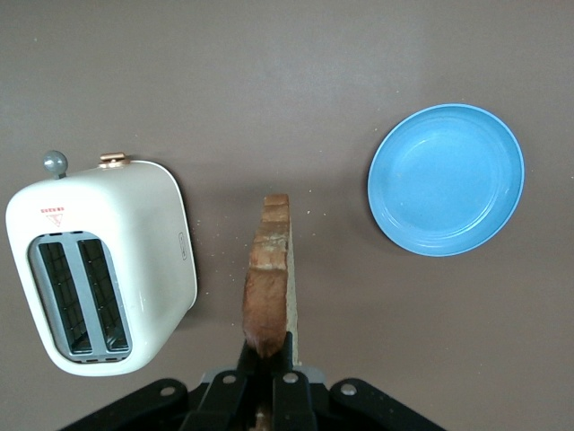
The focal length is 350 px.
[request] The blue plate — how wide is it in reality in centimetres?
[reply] 19.6 centimetres.
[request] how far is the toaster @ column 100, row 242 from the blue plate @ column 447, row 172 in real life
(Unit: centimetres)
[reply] 42.3 centimetres.
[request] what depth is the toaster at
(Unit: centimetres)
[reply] 34.5 centimetres.
